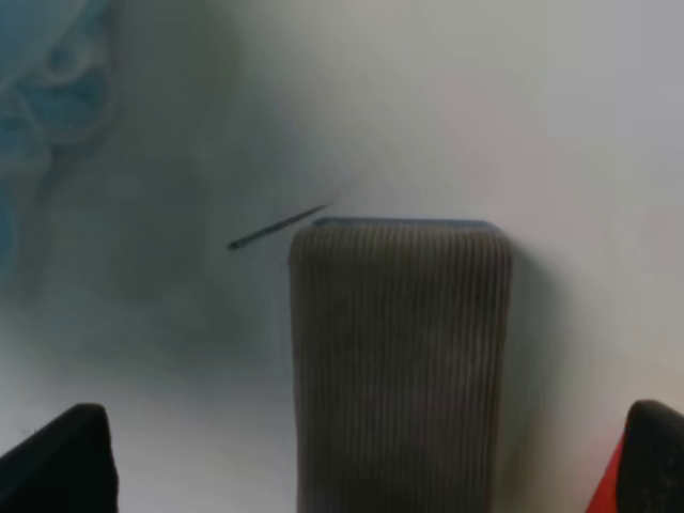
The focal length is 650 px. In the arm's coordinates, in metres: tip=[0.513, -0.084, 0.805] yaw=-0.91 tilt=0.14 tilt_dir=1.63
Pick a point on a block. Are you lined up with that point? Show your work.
Block: at (401, 364)
Spot straight below the gripper: (371, 313)
Error right in the picture ≈ 0.008 m
Error up in the picture ≈ -0.014 m
Picture right, in the arm's axes = (cos(yaw), sin(yaw)) = (cos(-0.91), sin(-0.91)) = (0.614, -0.790)
Picture up, in the arm's axes = (-sin(yaw), cos(yaw)) = (0.790, 0.614)
Move = error right · picture right + error up · picture up = 0.008 · (0.614, -0.790) + (-0.014) · (0.790, 0.614) = (-0.006, -0.015) m
Goal = tip + move = (0.513, -0.084) + (-0.006, -0.015) = (0.507, -0.099) m
Length of the move = √((-0.006)² + (-0.015)²) = 0.016 m
Lined up (within 0.02 m)? 0.016 < 0.02, so yes
